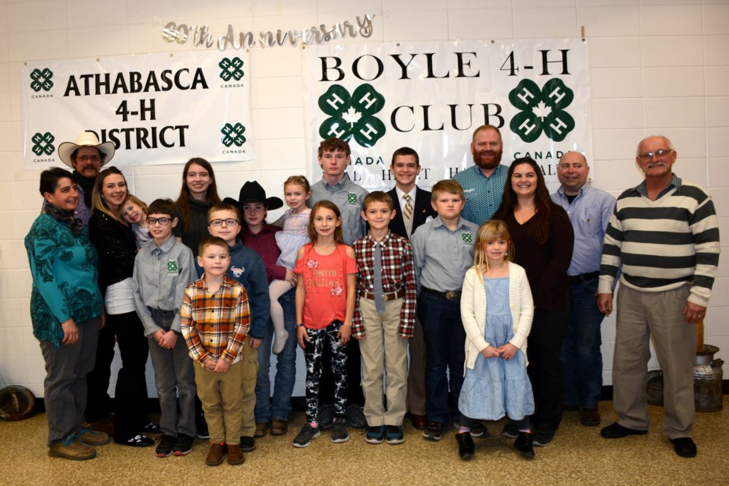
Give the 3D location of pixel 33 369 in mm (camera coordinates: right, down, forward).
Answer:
(-2586, 989, 4082)

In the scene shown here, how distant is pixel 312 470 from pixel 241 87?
2.74 metres

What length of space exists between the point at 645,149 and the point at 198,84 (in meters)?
3.09

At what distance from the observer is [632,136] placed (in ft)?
13.0

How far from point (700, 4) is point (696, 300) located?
2.50 m

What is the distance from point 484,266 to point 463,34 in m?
2.03

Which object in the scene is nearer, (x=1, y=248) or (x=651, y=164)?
(x=651, y=164)

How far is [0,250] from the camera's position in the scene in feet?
13.3

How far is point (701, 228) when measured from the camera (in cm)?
281

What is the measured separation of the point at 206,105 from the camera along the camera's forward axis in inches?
156

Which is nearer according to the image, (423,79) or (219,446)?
(219,446)

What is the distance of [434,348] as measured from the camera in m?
3.08

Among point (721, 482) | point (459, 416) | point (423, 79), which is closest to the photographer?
point (721, 482)

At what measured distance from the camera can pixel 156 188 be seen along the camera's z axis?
4.01 m

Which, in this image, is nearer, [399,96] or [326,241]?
[326,241]

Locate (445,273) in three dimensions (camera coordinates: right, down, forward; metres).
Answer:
(0.47, 0.18, 3.01)

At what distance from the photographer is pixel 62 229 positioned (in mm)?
2943

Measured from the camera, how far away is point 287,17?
3941mm

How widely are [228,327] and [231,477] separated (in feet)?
2.55

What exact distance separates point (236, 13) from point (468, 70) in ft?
5.91

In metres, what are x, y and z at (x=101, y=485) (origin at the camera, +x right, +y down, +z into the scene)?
(-1.37, 1.26, 2.72)

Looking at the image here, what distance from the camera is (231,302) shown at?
279 centimetres

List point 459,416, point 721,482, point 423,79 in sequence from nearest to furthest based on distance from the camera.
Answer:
point 721,482, point 459,416, point 423,79
